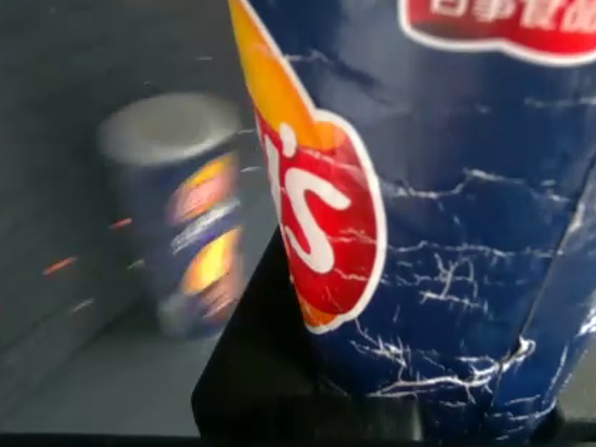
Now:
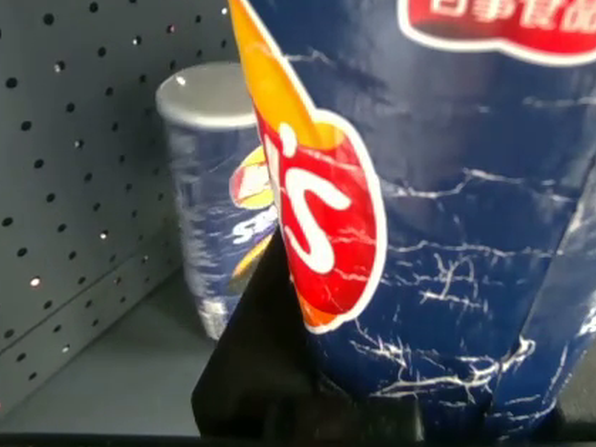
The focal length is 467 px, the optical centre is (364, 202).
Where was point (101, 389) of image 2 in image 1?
[84, 407]
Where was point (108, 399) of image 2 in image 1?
[90, 416]
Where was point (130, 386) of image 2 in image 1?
[109, 403]
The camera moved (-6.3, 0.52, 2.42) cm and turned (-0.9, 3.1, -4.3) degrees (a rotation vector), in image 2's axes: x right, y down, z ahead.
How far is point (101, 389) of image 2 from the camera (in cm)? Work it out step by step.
Same point in image 1: (84, 407)
Lens distortion: small
Without the rotation = (84, 407) rotated by (0.9, -3.1, 4.3) degrees = (35, 382)
Disparity in x = 35 − 101 = -66 px
Pixels from centre = 35 − 364 = -329 px
Depth = (focal length × move right − pixels from centre × move ahead) ÷ disparity = (467 × (-6.3) − (-329) × 2.42) ÷ (-66) = (-2942.1 − (-796.18)) ÷ (-66) = -2145.92 ÷ (-66) = 32.5 cm
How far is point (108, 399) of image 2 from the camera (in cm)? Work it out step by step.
Same point in image 1: (90, 416)
Lens distortion: small
Without the rotation = (90, 416) rotated by (0.9, -3.1, 4.3) degrees = (41, 392)
Disparity in x = 41 − 108 = -67 px
Pixels from centre = 41 − 364 = -323 px
Depth = (focal length × move right − pixels from centre × move ahead) ÷ disparity = (467 × (-6.3) − (-323) × 2.42) ÷ (-67) = (-2942.1 − (-781.66)) ÷ (-67) = -2160.44 ÷ (-67) = 32.2 cm
